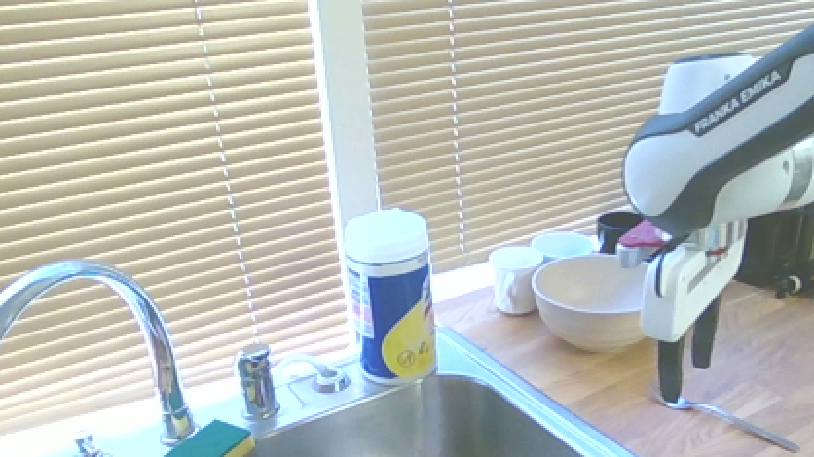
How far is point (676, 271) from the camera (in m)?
0.701
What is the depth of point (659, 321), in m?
0.716
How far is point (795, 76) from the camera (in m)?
0.485
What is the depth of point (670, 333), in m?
0.715
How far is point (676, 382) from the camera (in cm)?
78.2
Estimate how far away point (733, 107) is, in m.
0.530
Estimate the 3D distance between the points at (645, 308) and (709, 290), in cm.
10.3
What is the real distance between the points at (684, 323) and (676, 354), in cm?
4.4
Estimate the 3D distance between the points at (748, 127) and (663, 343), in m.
0.300
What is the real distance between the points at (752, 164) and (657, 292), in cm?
19.6
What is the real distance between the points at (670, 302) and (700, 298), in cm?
7.3
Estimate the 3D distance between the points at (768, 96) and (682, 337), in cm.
31.7
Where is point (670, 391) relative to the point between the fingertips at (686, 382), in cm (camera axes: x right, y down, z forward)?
-3.0, 0.4, -4.2
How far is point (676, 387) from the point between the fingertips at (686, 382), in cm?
5.6
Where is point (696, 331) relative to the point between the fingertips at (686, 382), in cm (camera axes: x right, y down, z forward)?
1.6, -5.4, 1.6
